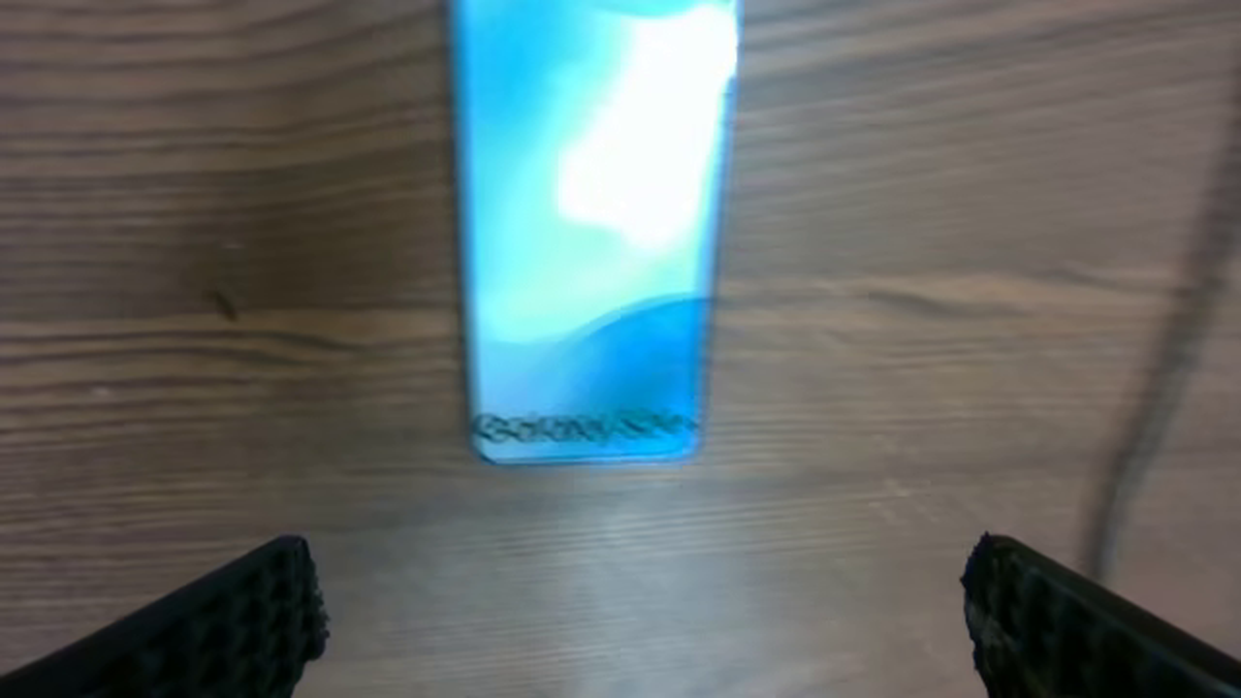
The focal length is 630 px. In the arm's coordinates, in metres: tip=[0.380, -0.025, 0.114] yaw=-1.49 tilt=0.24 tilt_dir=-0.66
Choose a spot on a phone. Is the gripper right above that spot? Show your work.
Phone: pixel (592, 78)
Spot straight below the gripper: (564, 361)
Offset right in the picture: about 0.009 m
Offset up in the picture: about 0.083 m
Picture right, in the arm's axes = (cos(yaw), sin(yaw)) = (cos(-1.49), sin(-1.49)) = (0.081, -0.997)
Picture up, in the arm's axes = (-sin(yaw), cos(yaw)) = (0.997, 0.081)
Move = offset right * picture right + offset up * picture up = 0.009 * (0.081, -0.997) + 0.083 * (0.997, 0.081) = (0.083, -0.002) m
Goal = tip + move = (0.380, -0.025) + (0.083, -0.002) = (0.463, -0.027) m
Length of the move = sqrt(0.083^2 + (-0.002)^2) = 0.083 m
Lined up (within 0.02 m)? 0.083 >= 0.02, so no
